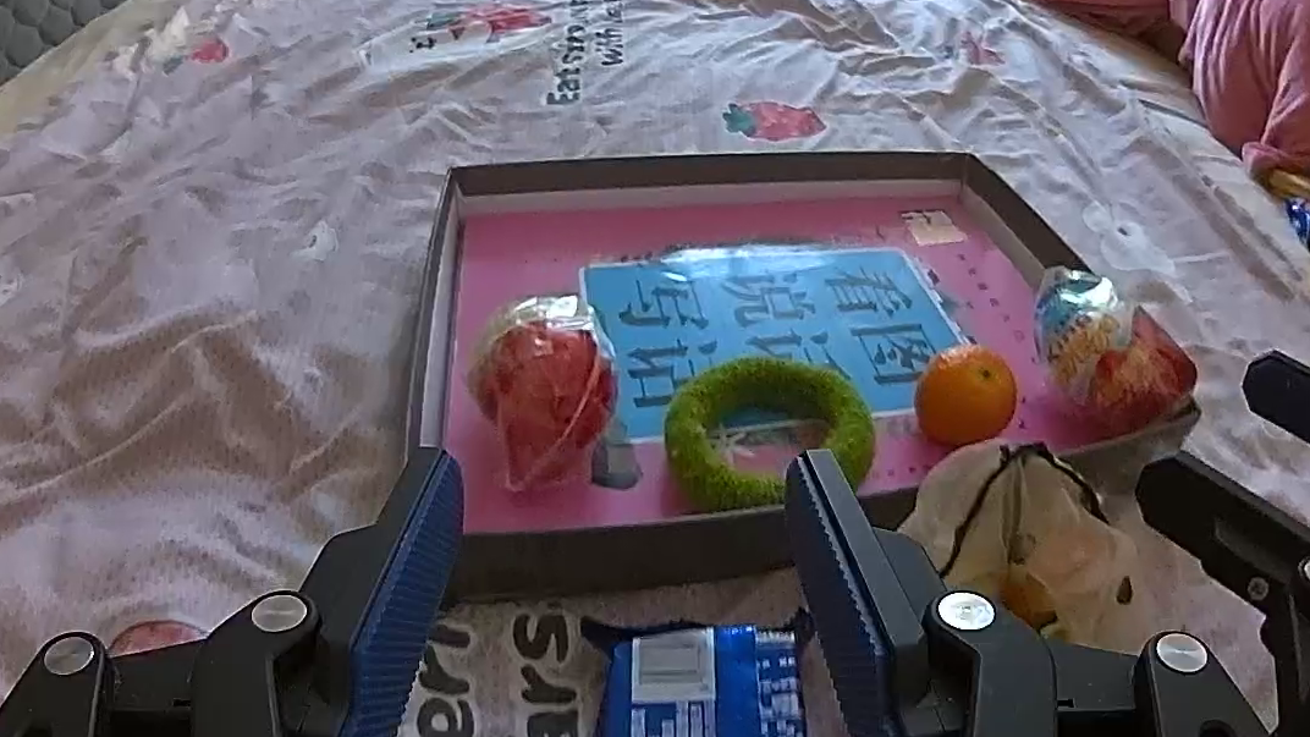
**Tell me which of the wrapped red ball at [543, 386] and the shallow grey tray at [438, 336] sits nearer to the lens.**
The wrapped red ball.

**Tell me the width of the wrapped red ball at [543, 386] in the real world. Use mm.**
45 mm.

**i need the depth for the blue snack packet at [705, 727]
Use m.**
0.162 m.

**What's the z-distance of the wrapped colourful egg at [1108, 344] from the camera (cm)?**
24.6 cm.

